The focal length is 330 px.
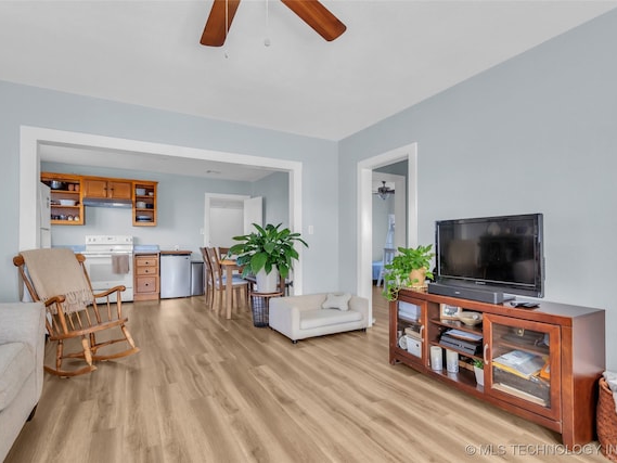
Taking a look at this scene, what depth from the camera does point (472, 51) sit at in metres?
2.49

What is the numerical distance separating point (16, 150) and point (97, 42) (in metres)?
1.40

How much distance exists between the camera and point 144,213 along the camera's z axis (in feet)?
21.3

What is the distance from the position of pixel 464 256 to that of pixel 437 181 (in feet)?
3.25

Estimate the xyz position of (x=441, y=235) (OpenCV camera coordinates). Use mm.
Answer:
(1064, 34, 2626)

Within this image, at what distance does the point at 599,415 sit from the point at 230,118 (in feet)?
13.2

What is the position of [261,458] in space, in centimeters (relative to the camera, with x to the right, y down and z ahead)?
(-23, 114, 169)

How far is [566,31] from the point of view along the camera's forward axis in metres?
2.21

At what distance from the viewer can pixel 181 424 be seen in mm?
2002

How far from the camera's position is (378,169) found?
5.70m

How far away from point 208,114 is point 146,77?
0.90m

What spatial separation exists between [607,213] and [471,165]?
1062 millimetres

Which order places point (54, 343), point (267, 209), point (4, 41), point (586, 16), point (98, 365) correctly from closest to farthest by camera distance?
point (586, 16)
point (4, 41)
point (98, 365)
point (54, 343)
point (267, 209)

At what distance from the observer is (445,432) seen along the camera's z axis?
189 cm

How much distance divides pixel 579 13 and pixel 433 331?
232 cm

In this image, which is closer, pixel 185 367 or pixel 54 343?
pixel 185 367

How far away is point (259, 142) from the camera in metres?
4.22

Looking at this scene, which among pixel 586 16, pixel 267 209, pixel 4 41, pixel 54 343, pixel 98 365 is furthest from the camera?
pixel 267 209

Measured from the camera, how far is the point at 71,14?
7.07 feet

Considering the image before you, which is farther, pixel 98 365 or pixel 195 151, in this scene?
pixel 195 151

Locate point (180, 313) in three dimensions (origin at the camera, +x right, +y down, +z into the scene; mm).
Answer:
(-1879, 1214, 4964)

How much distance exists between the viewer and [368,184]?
4.30m

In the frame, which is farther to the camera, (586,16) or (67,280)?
(67,280)
